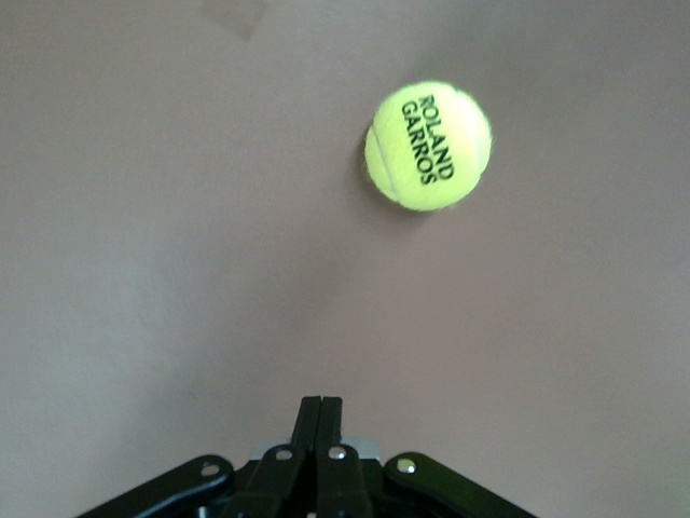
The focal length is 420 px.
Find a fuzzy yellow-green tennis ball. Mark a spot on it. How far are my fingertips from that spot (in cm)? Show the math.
Where the fingertips would meet: at (322, 421), depth ≈ 16.4 cm
Fuzzy yellow-green tennis ball: at (427, 148), depth ≈ 20.8 cm
Ahead = object depth − fingertip depth = 20.8 − 16.4 = 4.4 cm
Right of the fingertips ≈ 5.0 cm
Down from the fingertips ≈ -12.0 cm
Total distance = √(ahead² + right² + down²) = √(4.4² + 5.0² + (-12.0)²) = 13.7 cm
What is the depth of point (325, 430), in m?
0.13
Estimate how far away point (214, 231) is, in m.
0.27
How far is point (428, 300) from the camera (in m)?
0.30
